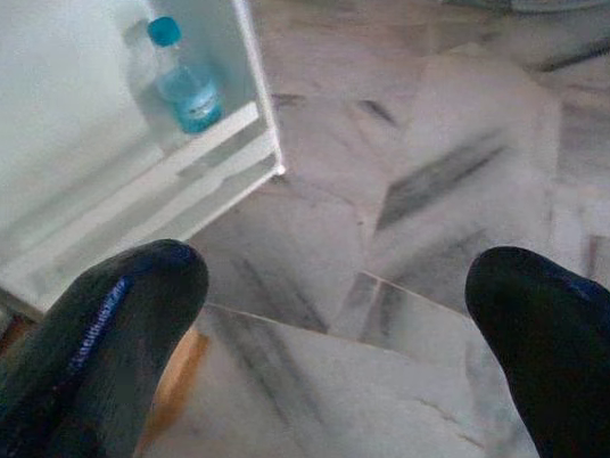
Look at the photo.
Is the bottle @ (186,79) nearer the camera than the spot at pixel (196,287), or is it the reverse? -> Should be the spot at pixel (196,287).
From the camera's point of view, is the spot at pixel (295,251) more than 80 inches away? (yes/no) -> no
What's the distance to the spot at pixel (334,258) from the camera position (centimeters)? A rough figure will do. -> Estimated at 91 centimeters.
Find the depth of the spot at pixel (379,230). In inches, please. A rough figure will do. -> I'd say 37 inches.
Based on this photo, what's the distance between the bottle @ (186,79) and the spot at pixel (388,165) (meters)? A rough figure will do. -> About 0.59 meters, straight-line.
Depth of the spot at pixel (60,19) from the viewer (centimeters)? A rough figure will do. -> Roughly 45 centimeters from the viewpoint.
